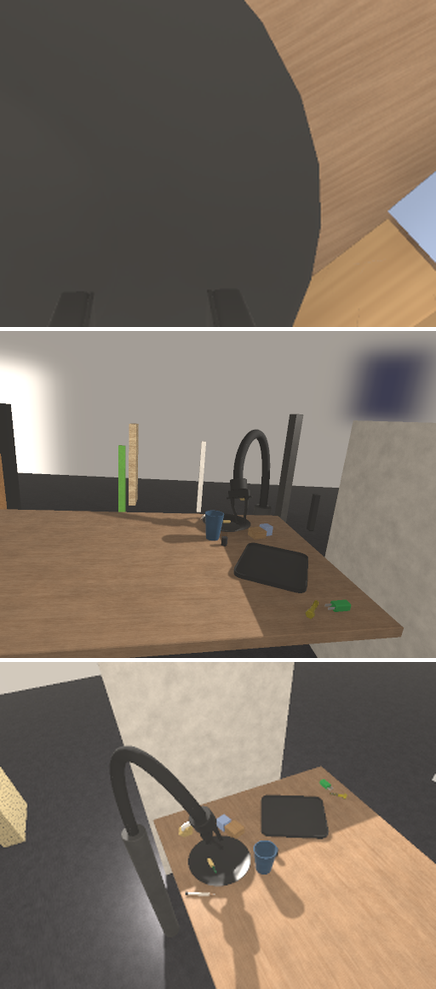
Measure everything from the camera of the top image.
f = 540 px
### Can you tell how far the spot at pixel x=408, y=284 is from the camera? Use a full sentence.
The spot at pixel x=408, y=284 sits 15.4 cm from the camera.

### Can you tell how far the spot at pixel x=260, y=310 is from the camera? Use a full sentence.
The spot at pixel x=260, y=310 sits 14.2 cm from the camera.

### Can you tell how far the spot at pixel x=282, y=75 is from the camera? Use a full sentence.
The spot at pixel x=282, y=75 sits 9.9 cm from the camera.

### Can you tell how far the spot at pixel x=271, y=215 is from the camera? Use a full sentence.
The spot at pixel x=271, y=215 sits 12.4 cm from the camera.

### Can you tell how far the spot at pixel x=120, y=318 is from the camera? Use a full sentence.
The spot at pixel x=120, y=318 sits 14.7 cm from the camera.

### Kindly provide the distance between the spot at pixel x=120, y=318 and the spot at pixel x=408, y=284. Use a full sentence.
As the crow flies, the spot at pixel x=120, y=318 to the spot at pixel x=408, y=284 is 7.8 cm.

